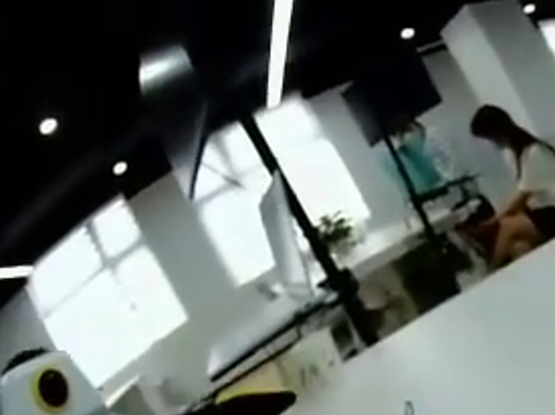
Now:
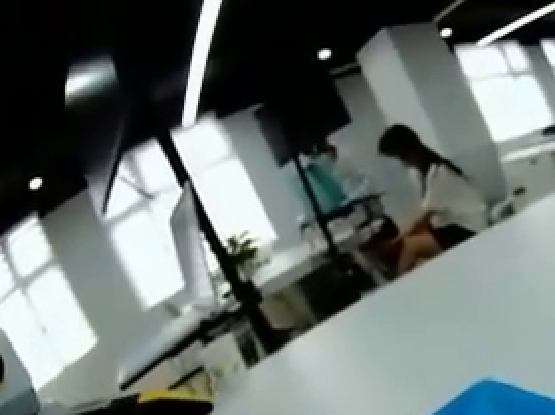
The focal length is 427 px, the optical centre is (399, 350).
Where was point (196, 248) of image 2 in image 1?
[287, 232]
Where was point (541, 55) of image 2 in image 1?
out of view
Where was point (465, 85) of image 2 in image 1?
[553, 62]
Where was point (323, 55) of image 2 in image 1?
[407, 33]
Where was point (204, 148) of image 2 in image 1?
[292, 128]
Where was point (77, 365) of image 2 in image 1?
[167, 342]
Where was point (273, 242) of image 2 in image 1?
[367, 221]
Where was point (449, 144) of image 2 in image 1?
[541, 123]
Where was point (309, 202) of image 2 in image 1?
[403, 182]
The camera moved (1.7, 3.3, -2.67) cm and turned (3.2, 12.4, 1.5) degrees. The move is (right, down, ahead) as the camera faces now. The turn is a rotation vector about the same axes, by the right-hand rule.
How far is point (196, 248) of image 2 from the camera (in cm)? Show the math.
Match in image 1: (287, 232)
Lens distortion: too large to triangulate
Depth: about 76.4 cm
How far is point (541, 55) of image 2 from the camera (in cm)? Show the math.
Match in image 1: out of view, so can't triangulate
Depth: about 515.5 cm
